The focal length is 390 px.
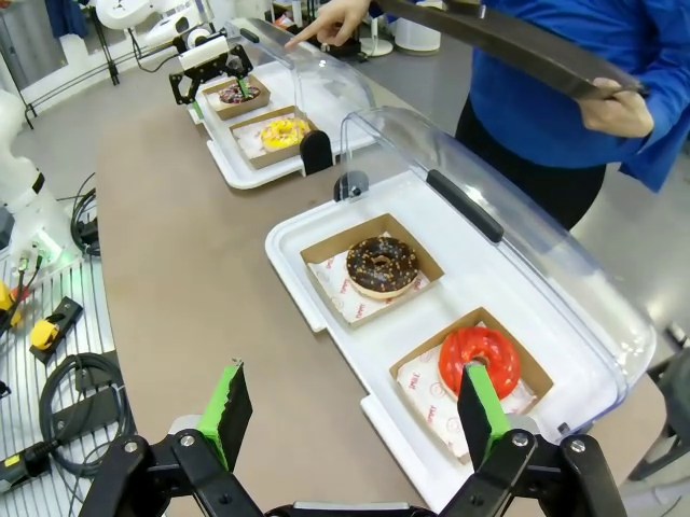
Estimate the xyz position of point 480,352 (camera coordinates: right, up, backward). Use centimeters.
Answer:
(15.0, -9.6, -40.9)

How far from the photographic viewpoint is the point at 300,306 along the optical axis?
0.470 meters

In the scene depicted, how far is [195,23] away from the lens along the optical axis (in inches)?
20.44

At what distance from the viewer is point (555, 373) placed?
16.46 inches

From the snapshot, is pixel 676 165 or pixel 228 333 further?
pixel 676 165

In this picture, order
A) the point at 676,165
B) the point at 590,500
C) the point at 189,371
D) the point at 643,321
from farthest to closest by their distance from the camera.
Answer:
the point at 676,165, the point at 189,371, the point at 643,321, the point at 590,500

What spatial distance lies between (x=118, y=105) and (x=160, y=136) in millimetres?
2808

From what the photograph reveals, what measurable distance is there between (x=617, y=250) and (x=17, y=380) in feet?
7.826

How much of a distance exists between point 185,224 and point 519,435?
60.2cm

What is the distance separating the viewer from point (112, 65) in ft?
10.157

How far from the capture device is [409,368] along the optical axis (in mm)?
431

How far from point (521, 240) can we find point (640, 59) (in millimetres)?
369

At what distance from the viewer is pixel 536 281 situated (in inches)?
11.42

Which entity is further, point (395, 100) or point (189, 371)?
point (395, 100)

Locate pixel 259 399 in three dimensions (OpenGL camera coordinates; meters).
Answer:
(-0.099, -0.153, -0.424)

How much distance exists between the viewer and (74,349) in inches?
24.40

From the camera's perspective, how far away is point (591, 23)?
1.202 feet

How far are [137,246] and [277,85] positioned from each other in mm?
528

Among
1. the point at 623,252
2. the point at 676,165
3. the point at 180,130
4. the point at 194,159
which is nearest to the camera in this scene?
the point at 194,159

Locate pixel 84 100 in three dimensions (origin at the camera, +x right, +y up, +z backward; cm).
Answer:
(-258.0, 164.2, -300.2)

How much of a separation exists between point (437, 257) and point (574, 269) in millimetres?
245

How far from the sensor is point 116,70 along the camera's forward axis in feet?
10.353

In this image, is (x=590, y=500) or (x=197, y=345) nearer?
(x=590, y=500)
